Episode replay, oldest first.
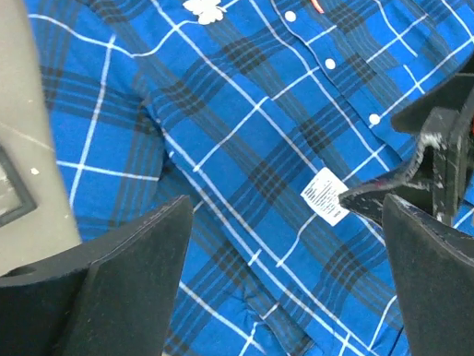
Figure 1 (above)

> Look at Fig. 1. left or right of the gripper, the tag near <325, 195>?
right
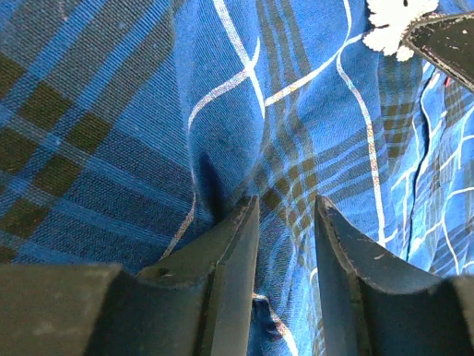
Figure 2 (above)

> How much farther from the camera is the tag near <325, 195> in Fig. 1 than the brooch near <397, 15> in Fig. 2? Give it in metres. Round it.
0.19 m
